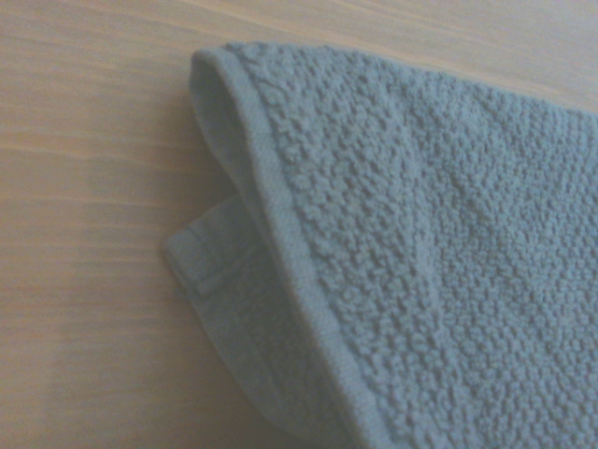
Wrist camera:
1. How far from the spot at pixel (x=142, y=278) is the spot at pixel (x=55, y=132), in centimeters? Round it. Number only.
4
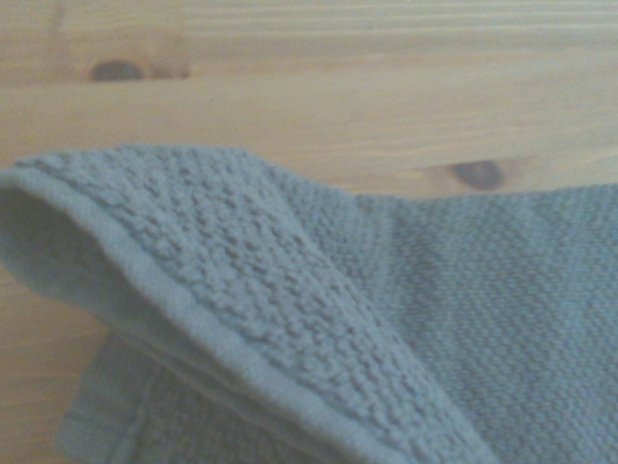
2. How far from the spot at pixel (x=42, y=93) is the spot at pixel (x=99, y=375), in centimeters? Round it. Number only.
12
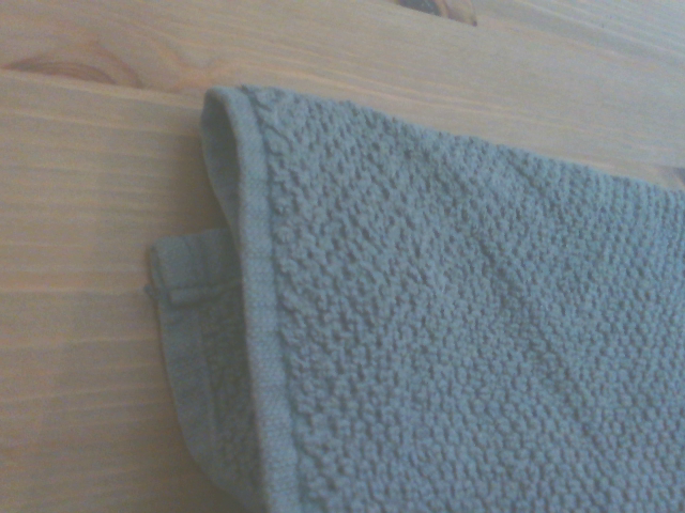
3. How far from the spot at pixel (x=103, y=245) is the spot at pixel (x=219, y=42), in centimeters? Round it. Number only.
7
